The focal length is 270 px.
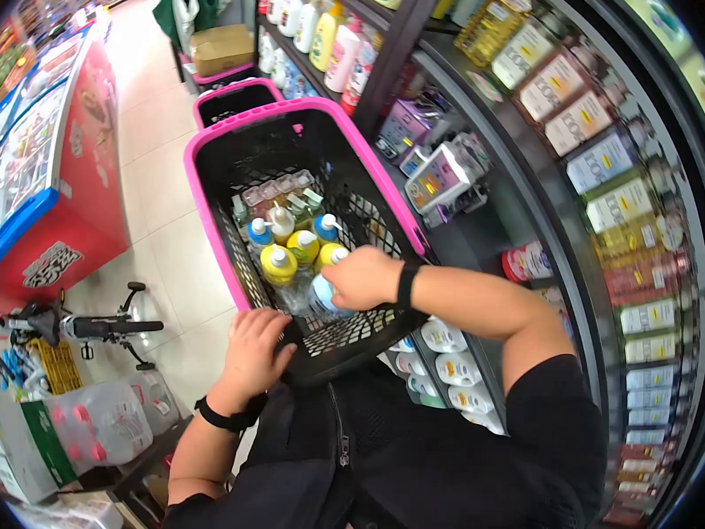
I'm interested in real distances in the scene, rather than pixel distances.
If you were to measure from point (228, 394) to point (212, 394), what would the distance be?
28 mm

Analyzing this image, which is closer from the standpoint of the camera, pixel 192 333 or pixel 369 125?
pixel 369 125

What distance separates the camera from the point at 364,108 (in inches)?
22.54

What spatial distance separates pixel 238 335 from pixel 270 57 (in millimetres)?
1167

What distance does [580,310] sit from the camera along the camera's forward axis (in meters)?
0.329

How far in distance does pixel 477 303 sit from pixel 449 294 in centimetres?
3.7

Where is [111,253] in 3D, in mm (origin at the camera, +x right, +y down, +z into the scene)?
(-1198, -47, 949)

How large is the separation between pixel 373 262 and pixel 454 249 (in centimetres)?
40.2

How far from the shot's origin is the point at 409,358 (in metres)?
1.211

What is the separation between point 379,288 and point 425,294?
0.064m

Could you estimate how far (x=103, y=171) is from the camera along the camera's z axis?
876mm

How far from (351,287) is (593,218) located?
0.435m

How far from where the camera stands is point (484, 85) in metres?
0.349

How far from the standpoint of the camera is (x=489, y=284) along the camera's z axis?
1.023 ft

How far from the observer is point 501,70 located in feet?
1.090

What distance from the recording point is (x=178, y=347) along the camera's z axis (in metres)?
1.098

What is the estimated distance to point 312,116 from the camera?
0.691 metres

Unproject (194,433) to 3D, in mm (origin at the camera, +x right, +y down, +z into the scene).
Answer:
(-223, 245, 284)

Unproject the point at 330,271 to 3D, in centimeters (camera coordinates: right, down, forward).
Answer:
(-3.3, 1.0, 41.6)
